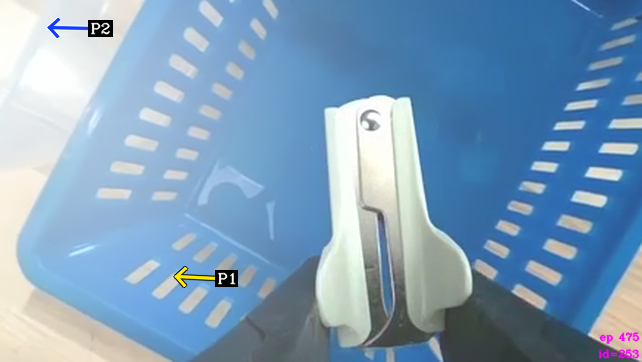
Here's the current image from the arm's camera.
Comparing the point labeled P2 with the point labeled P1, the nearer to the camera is the point labeled P1.
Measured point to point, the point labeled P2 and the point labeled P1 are 9.7 cm apart.
